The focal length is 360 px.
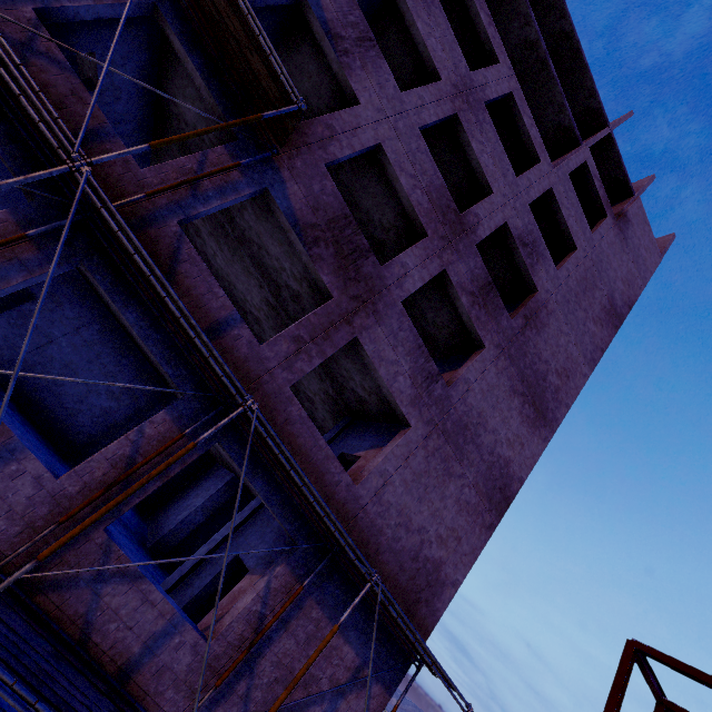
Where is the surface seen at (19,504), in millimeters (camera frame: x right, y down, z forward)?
(-5107, 2254, 5402)

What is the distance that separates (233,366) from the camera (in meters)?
7.28

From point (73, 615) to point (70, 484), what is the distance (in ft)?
6.65

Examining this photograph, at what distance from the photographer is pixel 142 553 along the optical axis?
38.5 feet

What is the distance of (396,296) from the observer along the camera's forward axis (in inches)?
385

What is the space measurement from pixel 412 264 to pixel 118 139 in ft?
23.5

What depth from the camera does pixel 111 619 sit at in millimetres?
5844

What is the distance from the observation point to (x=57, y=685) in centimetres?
460

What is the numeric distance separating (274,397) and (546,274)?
1192 cm

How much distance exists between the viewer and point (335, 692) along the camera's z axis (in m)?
7.72

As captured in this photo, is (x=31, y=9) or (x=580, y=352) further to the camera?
(x=580, y=352)

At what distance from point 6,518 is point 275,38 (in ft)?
44.2

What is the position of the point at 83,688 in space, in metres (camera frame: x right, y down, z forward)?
(-3.83, 4.67, 5.01)

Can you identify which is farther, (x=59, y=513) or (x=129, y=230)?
(x=59, y=513)

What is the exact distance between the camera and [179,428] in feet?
21.8

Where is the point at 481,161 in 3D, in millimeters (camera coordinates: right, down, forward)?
(4375, -6787, 12445)

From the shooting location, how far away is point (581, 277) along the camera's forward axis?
15.4m

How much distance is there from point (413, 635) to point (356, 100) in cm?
1320

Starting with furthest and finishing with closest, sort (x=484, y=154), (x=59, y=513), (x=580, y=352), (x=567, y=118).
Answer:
(x=567, y=118) → (x=580, y=352) → (x=484, y=154) → (x=59, y=513)

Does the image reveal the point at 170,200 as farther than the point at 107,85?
No

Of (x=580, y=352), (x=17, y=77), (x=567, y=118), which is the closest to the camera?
(x=17, y=77)

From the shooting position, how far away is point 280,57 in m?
11.4

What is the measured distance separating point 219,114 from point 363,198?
218 inches
